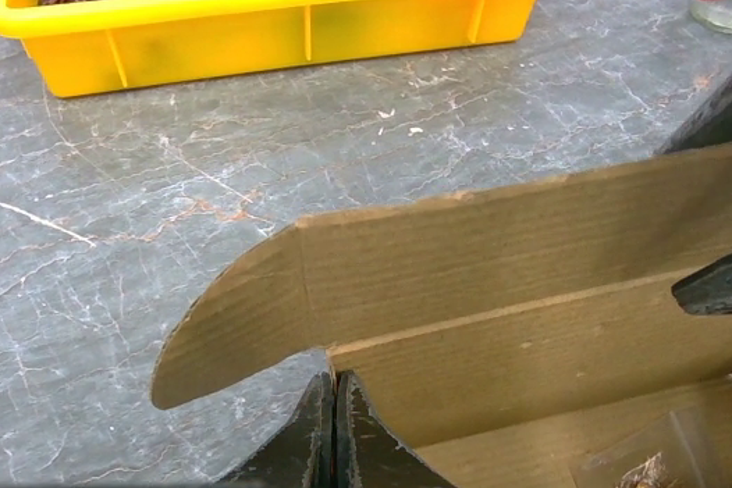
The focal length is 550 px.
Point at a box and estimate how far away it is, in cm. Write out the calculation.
Pixel: (208, 32)
Edges: (22, 42), (496, 42)
Apparent size = 496 - 22 = 474 px
Actual size ~ 32.2 cm
Distance from the camera = focal length * actual size / apparent size = 550 * 32.2 / 474 = 37.4 cm
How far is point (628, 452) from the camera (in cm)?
22.3
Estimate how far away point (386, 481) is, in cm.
8.0
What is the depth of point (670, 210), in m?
0.114
